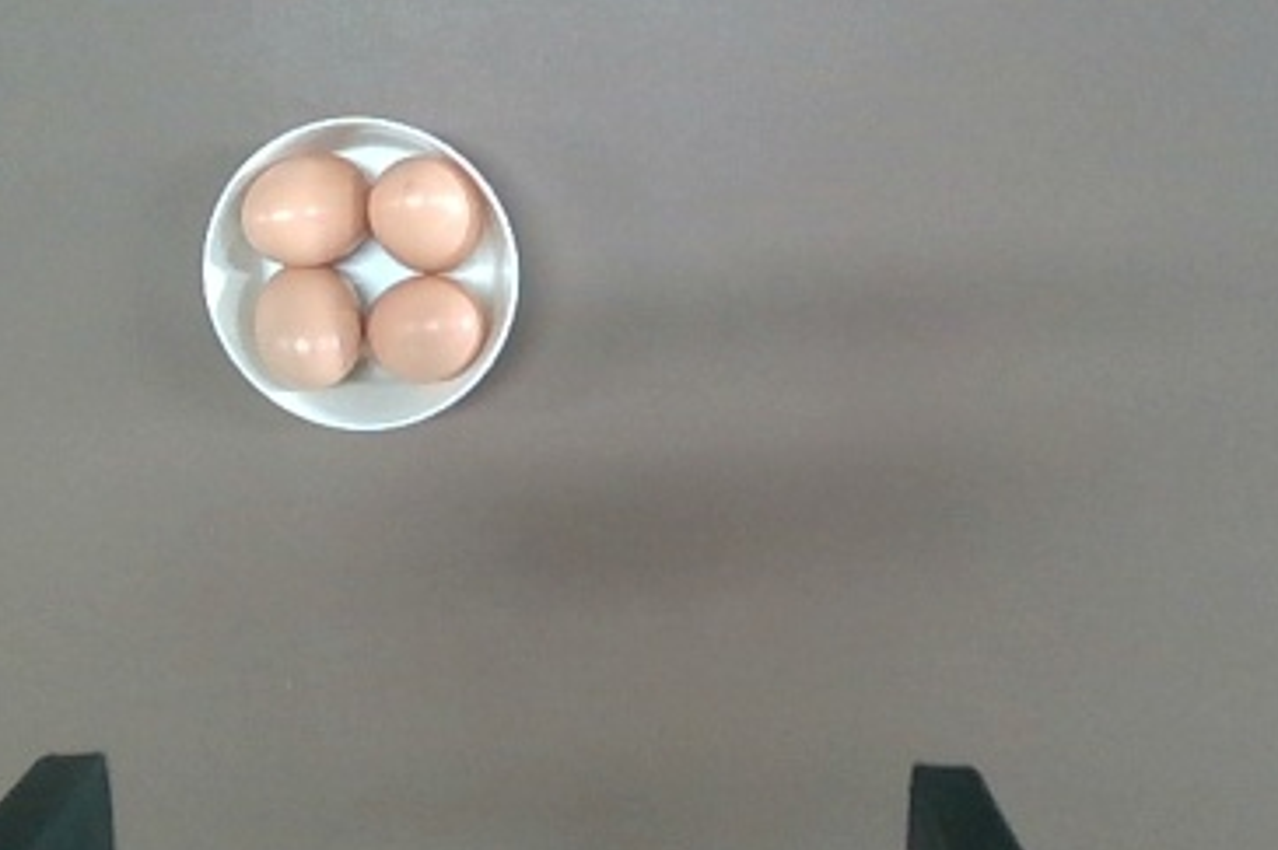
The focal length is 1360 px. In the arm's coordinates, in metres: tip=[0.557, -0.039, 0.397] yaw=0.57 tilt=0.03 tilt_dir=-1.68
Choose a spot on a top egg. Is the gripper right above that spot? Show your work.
Top egg: pixel (421, 211)
Going straight down, the gripper lands at: (595, 314)
Offset right in the picture ~ -0.063 m
Offset up in the picture ~ 0.046 m
Picture right, in the arm's axes = (cos(yaw), sin(yaw)) = (cos(0.57), sin(0.57)) = (0.842, 0.540)
Picture up, in the arm's axes = (-sin(yaw), cos(yaw)) = (-0.540, 0.842)
Move = offset right * picture right + offset up * picture up = -0.063 * (0.842, 0.540) + 0.046 * (-0.540, 0.842) = (-0.078, 0.005) m
New position = tip + move = (0.557, -0.039) + (-0.078, 0.005) = (0.479, -0.034) m
Distance to move = sqrt((-0.078)**2 + 0.005**2) = 0.078 m
Lined up (within 0.02 m)? 0.078 >= 0.02, so no
